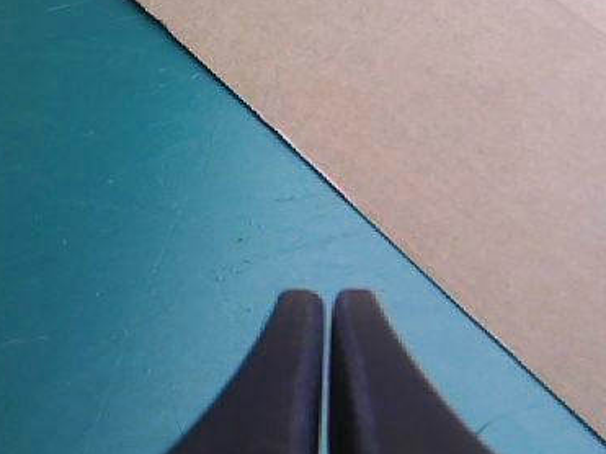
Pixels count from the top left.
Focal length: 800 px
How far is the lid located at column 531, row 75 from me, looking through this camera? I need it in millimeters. Roughly 305 millimeters.
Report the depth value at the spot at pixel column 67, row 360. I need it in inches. The depth is 10 inches.
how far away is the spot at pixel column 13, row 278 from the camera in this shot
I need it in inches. About 11 inches.
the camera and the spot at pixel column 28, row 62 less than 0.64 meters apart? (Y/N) Y
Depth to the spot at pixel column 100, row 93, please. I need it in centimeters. I'd say 30 centimeters.
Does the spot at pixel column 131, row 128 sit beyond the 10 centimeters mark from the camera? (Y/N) Y
